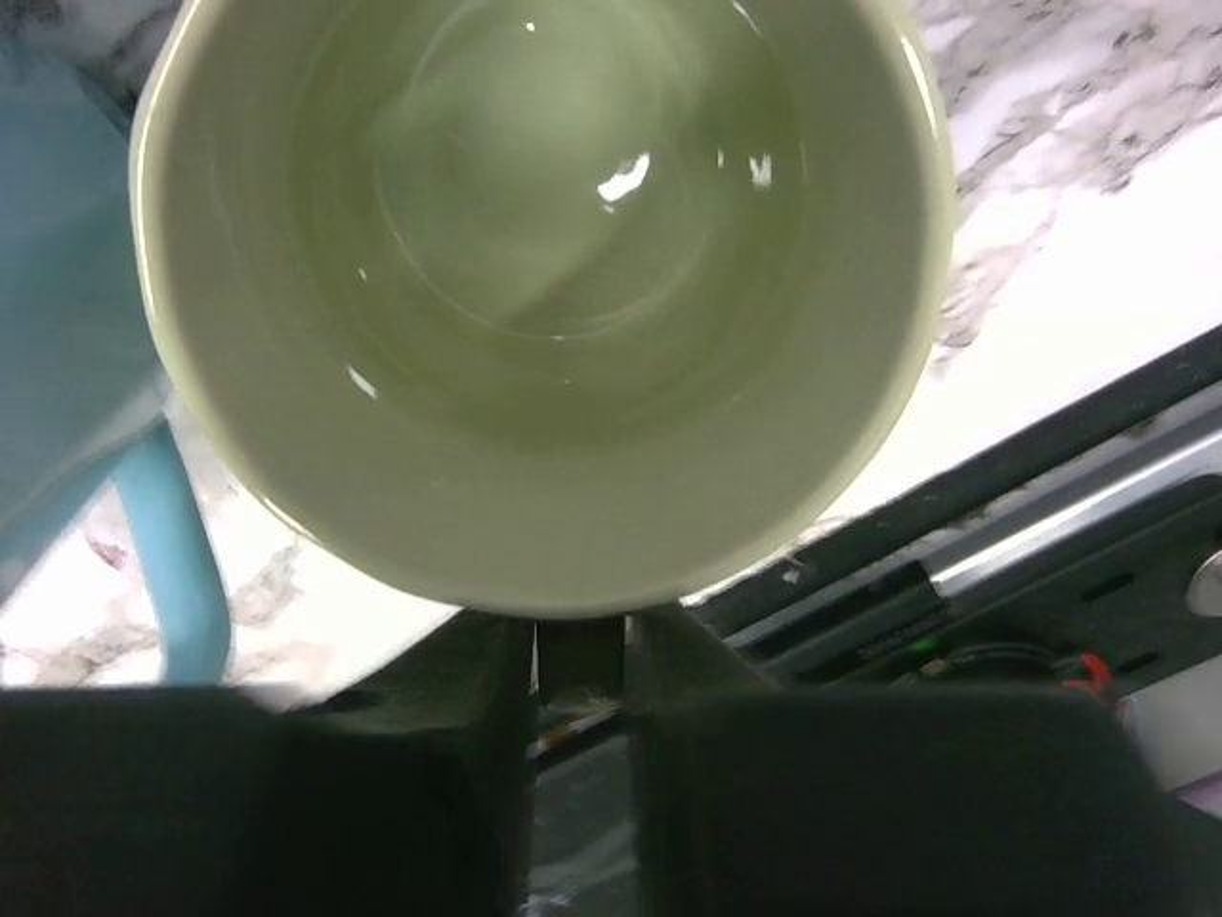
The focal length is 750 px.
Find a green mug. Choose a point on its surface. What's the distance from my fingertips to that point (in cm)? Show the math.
Where the fingertips would meet: pixel (585, 562), depth ≈ 14.9 cm
Green mug: pixel (545, 297), depth ≈ 16.0 cm
Ahead = object depth − fingertip depth = 16.0 − 14.9 = 1.1 cm
Right of the fingertips ≈ -0.9 cm
Down from the fingertips ≈ -5.5 cm
Straight-line distance = √(ahead² + right² + down²) = √(1.1² + (-0.9)² + (-5.5)²) = 5.7 cm
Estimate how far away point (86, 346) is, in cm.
9.8
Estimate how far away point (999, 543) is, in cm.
22.5
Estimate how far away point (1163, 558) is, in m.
0.22
